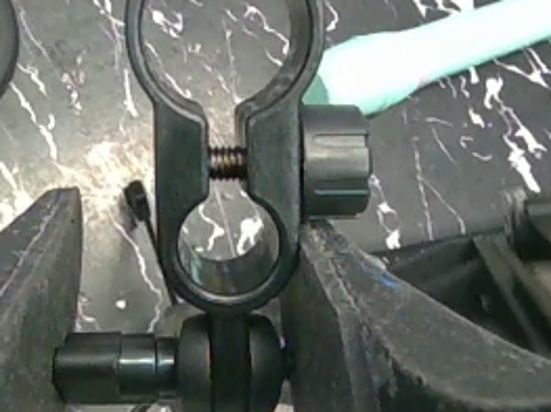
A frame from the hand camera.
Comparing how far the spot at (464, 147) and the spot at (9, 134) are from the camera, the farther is the spot at (464, 147).
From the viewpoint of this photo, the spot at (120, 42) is 0.464m away.
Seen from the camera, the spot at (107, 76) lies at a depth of 0.447m.
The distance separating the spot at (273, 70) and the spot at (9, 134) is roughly 0.158m.
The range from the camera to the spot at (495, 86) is 0.535m.
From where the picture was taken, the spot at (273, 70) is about 0.484m away.
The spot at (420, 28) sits 0.490m from the camera.
